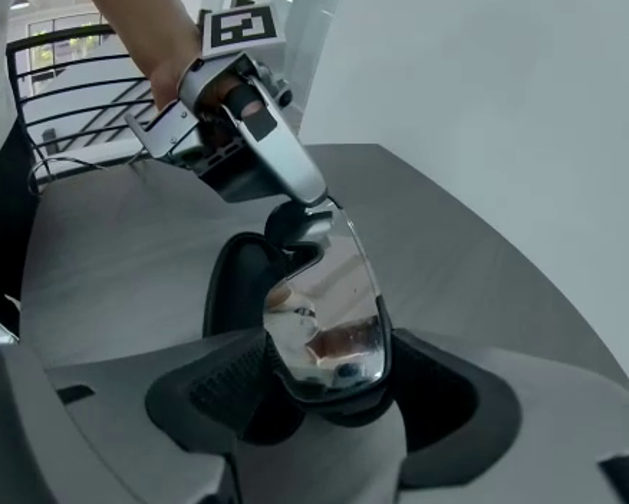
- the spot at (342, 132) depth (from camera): 706 millimeters
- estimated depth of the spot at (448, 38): 324 millimeters
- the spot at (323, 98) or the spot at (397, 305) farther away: The spot at (323, 98)
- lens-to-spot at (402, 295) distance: 262 millimeters
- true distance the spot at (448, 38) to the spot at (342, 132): 461 millimeters
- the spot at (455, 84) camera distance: 376 millimeters
